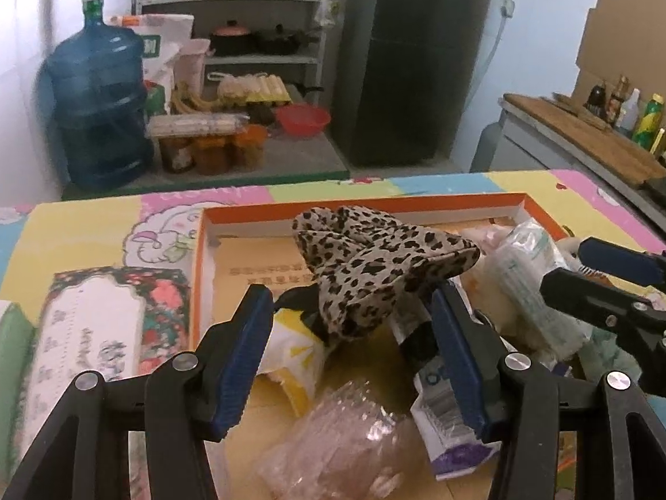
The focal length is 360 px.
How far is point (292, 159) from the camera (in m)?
0.974
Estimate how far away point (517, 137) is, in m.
1.111
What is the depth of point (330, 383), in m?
0.174
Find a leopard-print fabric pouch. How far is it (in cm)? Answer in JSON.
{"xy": [379, 273], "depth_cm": 15.2}
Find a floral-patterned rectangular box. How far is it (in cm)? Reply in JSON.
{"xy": [92, 342], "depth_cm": 11.1}
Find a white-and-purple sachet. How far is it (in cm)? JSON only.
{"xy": [446, 434], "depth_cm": 12.2}
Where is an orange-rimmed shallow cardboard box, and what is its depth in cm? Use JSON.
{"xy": [198, 267], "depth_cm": 20.0}
